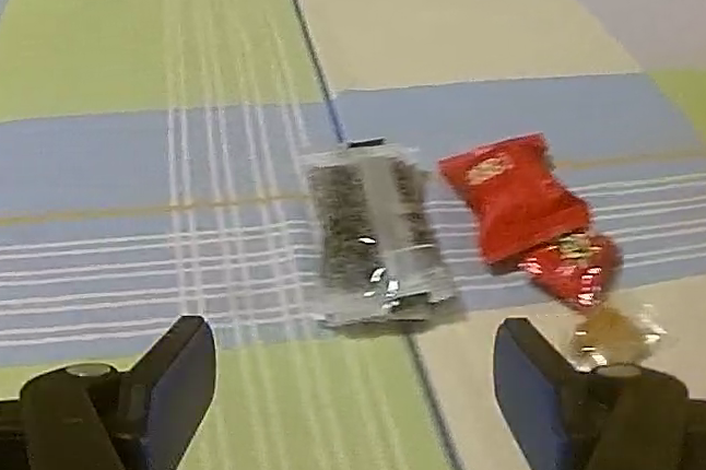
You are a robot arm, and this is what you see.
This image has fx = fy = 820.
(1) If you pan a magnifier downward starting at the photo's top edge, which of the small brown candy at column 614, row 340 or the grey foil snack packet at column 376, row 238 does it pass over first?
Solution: the grey foil snack packet
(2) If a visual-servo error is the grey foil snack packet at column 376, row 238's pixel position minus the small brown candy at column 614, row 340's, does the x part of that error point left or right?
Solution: left
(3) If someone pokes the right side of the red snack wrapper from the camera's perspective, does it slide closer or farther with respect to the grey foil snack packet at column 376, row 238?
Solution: closer
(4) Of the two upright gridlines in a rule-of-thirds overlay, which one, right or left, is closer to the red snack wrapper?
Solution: right
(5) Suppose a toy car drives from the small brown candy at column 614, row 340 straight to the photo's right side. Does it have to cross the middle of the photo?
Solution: no
